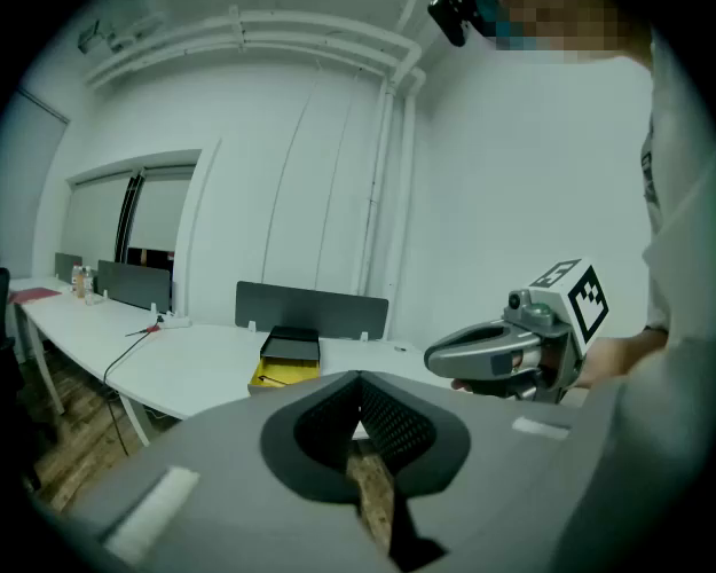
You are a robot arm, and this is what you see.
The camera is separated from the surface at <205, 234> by 78.7 cm.
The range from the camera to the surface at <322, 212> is 96.1 cm.
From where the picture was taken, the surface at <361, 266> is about 95.2 cm away.
